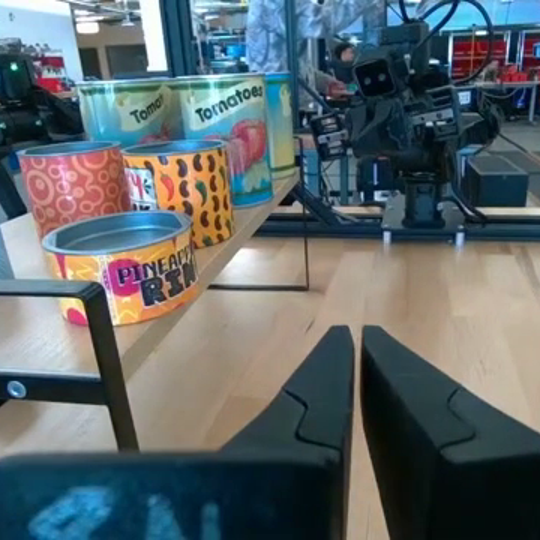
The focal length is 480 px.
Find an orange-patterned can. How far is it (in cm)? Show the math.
Position in the image: (174, 171)
Edge pixels: (131, 199), (229, 190)
Apparent size = √((229 − 131)² + (199 − 190)²) = 98 px
Actual size ≈ 5.8 cm
Distance from the camera = focal length × actual size ÷ apparent size = 480 × 5.8 ÷ 98 = 28.4 cm
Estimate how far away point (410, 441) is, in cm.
7.3
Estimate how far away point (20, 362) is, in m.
0.183
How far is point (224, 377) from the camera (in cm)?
42.5
